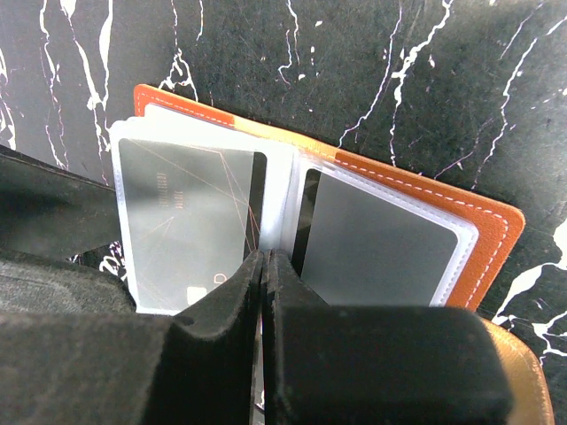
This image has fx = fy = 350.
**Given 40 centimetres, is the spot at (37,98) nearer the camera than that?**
yes

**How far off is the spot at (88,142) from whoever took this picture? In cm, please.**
It's 19 centimetres away.

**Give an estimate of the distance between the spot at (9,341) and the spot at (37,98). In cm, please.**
I'd say 22 centimetres.

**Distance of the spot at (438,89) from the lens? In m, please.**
0.10 metres.

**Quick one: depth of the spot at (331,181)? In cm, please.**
Looks like 12 centimetres.

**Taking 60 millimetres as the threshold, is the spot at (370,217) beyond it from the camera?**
yes

